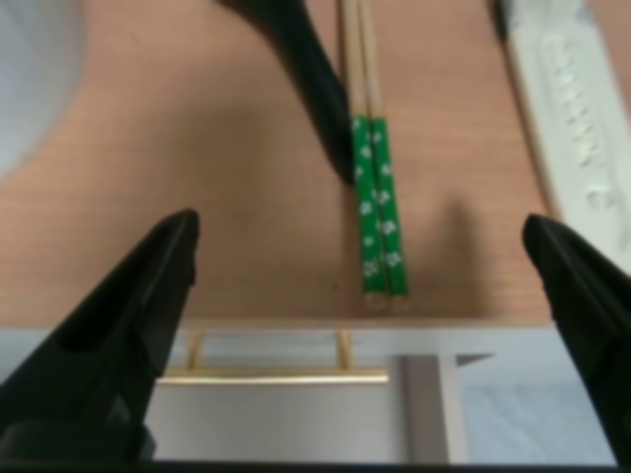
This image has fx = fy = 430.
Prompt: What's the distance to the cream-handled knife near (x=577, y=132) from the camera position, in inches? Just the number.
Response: 7.5

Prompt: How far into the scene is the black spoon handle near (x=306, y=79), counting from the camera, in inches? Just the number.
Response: 7.7

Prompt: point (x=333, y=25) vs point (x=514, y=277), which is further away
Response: point (x=333, y=25)

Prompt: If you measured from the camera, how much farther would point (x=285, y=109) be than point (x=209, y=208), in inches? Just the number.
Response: 1.1

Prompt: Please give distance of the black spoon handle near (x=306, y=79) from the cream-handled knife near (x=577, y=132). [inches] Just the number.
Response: 5.0

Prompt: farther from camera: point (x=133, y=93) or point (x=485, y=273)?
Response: point (x=133, y=93)

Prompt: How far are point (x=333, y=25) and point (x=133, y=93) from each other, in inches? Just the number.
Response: 4.4

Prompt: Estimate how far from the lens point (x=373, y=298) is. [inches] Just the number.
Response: 6.3

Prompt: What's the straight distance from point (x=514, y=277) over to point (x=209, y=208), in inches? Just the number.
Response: 5.1

